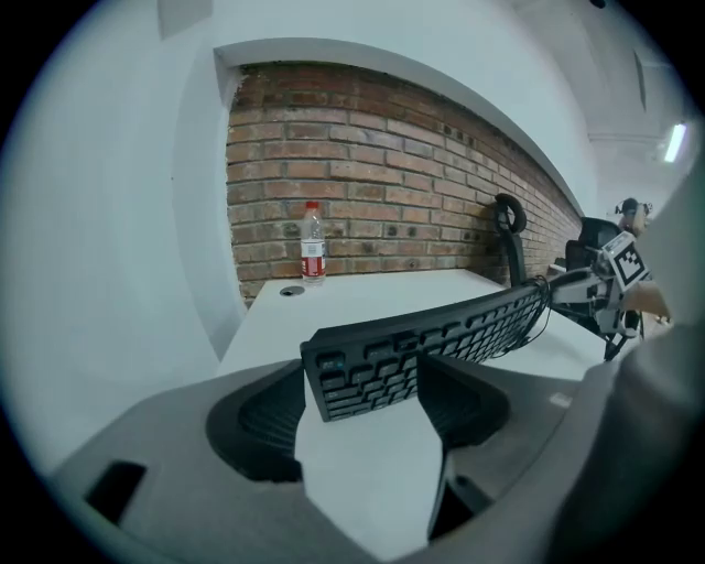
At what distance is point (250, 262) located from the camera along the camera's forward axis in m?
0.449

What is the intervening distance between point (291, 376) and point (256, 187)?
502mm

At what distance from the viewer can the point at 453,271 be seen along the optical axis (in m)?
0.623

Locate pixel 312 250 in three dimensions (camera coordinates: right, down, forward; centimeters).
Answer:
(-11.1, -7.3, 40.3)

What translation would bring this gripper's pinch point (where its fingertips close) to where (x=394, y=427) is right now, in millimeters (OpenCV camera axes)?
(30, 94, 22)

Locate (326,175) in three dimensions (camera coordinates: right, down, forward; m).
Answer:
(-0.087, -0.296, 0.424)

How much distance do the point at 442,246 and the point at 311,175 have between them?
1.723ft

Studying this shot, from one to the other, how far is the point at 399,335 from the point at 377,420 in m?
0.124

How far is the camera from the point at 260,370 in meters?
0.061

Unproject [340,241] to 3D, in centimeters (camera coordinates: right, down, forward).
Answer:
(-5.0, -11.7, 50.1)

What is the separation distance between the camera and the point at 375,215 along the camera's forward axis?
50.0 centimetres

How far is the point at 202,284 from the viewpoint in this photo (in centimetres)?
29.8

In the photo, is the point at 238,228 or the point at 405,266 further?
the point at 405,266

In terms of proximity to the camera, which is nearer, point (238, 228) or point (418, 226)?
point (238, 228)

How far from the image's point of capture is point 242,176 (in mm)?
363

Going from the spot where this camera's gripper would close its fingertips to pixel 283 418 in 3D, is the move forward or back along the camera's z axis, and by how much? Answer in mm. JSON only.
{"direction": "back", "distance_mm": 53}

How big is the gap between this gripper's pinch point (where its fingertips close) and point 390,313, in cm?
23.5

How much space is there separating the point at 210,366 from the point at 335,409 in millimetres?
393

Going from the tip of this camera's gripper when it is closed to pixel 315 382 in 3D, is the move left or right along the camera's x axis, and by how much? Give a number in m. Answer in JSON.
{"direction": "left", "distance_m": 0.032}

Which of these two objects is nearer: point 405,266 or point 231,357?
point 231,357

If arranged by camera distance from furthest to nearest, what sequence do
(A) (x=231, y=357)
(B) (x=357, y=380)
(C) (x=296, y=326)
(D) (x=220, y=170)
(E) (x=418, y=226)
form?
(E) (x=418, y=226), (D) (x=220, y=170), (C) (x=296, y=326), (A) (x=231, y=357), (B) (x=357, y=380)

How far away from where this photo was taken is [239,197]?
380mm

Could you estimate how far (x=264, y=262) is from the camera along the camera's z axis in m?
0.461

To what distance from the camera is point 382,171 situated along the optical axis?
0.458 metres

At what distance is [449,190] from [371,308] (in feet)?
1.776

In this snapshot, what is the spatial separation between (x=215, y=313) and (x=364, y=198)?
1.700ft

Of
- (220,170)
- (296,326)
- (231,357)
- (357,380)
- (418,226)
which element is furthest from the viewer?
(418,226)
